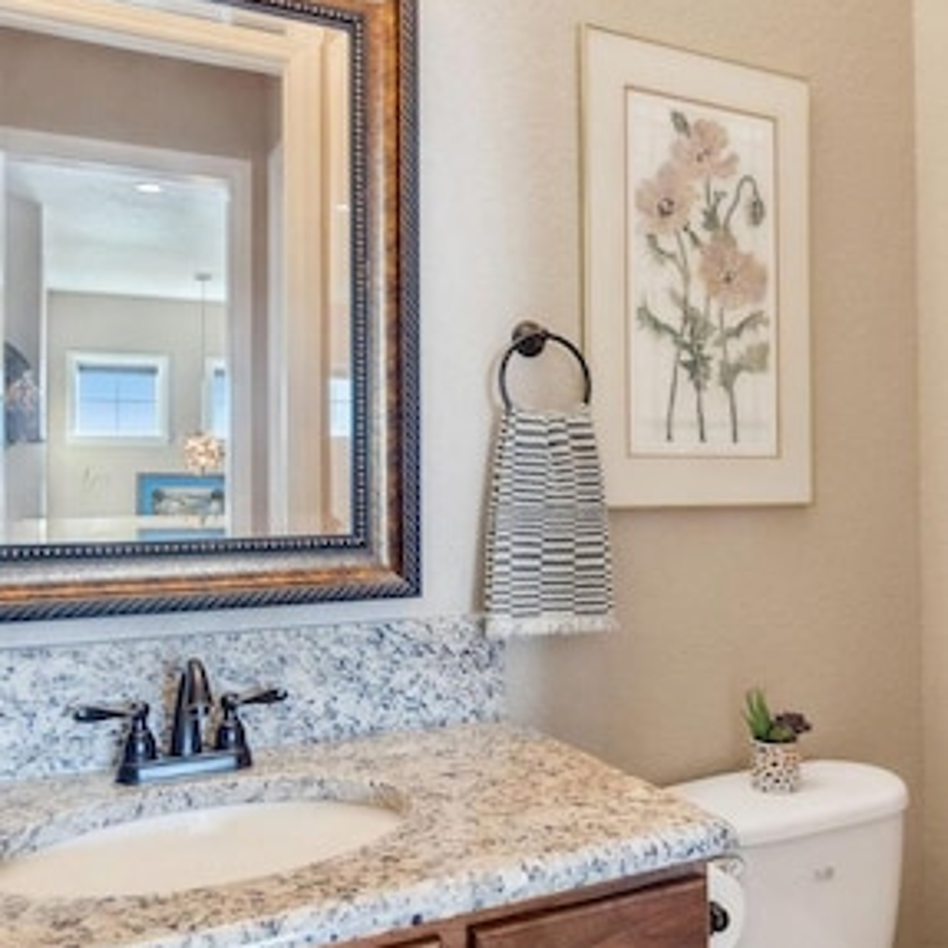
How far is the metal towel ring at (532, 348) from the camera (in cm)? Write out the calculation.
Edges: (496, 374), (591, 374)
True size ≈ 13.5 cm
Size in the image = 591 - 496 = 95 px
Focal length ≈ 990 px
Distance = focal length * true size / size in the image = 990 * 13.5 / 95 = 140.7 cm
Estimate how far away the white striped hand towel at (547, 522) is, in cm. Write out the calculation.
Edges: (540, 411), (549, 635)
True size ≈ 30.9 cm
Size in the image = sqrt((549 - 540)^2 + (635 - 411)^2) = 224 px
Distance = focal length * true size / size in the image = 990 * 30.9 / 224 = 136.6 cm
